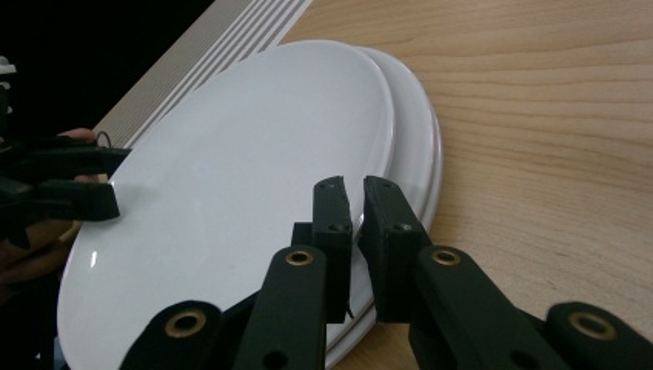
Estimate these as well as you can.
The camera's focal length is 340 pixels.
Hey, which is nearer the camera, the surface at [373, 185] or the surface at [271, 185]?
surface at [373, 185]
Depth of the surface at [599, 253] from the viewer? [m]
0.099
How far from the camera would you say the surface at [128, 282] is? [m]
0.177
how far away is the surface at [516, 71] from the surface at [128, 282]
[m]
0.220
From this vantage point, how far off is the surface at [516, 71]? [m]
0.152
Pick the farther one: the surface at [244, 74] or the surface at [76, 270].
surface at [244, 74]
